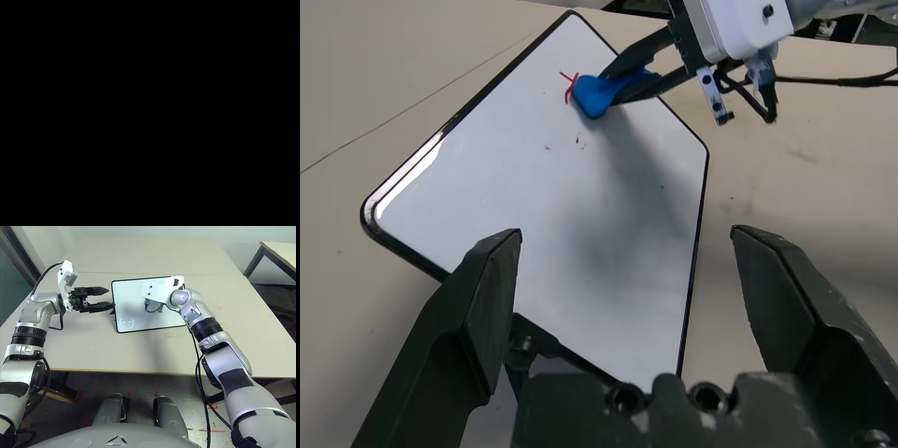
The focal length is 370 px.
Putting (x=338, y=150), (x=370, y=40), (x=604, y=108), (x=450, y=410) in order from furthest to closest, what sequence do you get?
1. (x=370, y=40)
2. (x=338, y=150)
3. (x=604, y=108)
4. (x=450, y=410)

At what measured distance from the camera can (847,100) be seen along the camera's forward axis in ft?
1.556

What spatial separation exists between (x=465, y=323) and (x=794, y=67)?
62.5 centimetres

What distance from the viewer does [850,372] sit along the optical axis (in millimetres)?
71

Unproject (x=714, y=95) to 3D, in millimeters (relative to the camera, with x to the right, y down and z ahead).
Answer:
(78, -89, 252)

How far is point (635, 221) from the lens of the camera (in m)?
0.271

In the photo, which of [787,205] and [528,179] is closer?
[528,179]

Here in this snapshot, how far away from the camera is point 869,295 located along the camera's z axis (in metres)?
0.276

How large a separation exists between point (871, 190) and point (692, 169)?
0.578 feet

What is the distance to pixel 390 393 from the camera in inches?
2.51

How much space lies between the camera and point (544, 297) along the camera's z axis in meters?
0.193

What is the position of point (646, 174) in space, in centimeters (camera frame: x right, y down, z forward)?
(3.9, -4.2, 30.3)

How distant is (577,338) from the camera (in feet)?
0.645

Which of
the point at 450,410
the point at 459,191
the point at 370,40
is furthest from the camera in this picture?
the point at 370,40

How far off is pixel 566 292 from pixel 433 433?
0.136 m

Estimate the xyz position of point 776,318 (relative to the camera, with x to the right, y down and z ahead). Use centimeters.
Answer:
(4.4, 2.3, 9.2)

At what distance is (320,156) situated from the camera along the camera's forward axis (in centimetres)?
38.5

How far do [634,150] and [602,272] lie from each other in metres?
0.121

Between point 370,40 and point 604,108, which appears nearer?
point 604,108

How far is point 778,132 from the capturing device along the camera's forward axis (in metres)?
0.424

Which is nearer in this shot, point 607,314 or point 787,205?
point 607,314

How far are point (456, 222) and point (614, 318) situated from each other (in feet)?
0.343

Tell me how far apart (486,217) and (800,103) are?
443mm
